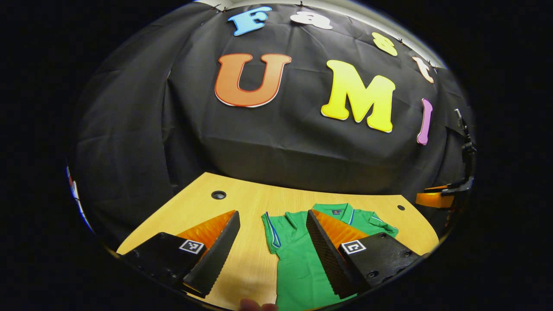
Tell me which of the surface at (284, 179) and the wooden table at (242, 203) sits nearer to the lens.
The wooden table at (242, 203) is nearer the lens.

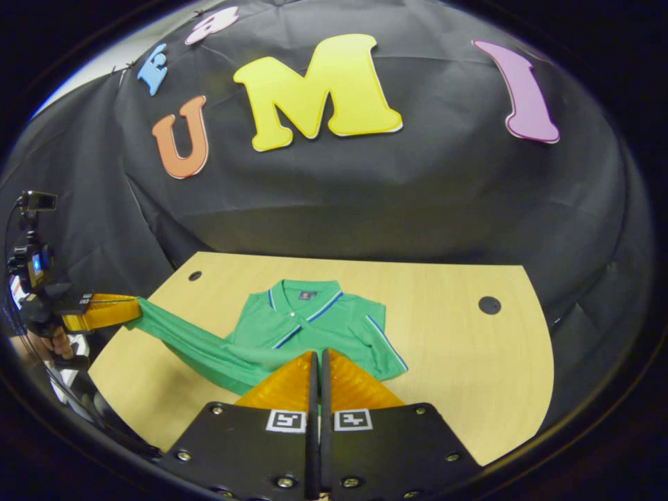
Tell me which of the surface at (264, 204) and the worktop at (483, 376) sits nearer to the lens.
The worktop at (483, 376) is nearer the lens.

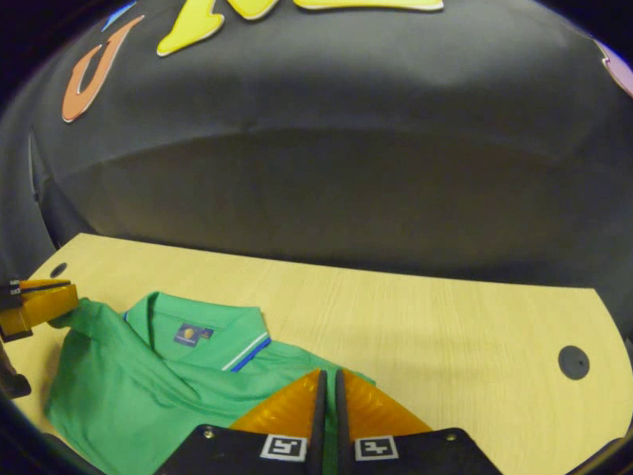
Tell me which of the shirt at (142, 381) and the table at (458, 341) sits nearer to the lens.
The shirt is nearer the lens.

